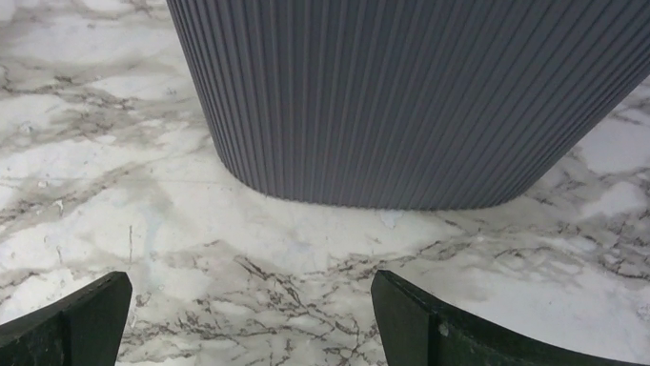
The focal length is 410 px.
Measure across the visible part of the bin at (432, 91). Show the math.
True size ≈ 17.9 cm
Opposite edges: (201, 103), (619, 103)
Size in pixels = 619 - 201 = 418 px
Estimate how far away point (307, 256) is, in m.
0.216
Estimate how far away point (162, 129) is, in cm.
26.5
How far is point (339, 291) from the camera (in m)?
0.205
